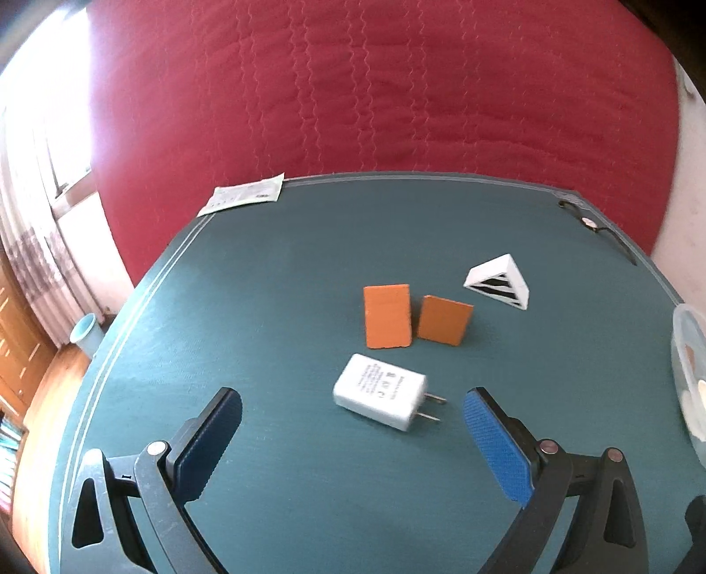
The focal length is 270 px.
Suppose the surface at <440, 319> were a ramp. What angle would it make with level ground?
90°
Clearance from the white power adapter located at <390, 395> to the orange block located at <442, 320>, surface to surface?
3.9 cm
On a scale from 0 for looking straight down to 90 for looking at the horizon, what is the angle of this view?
50°
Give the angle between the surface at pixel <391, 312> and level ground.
47°
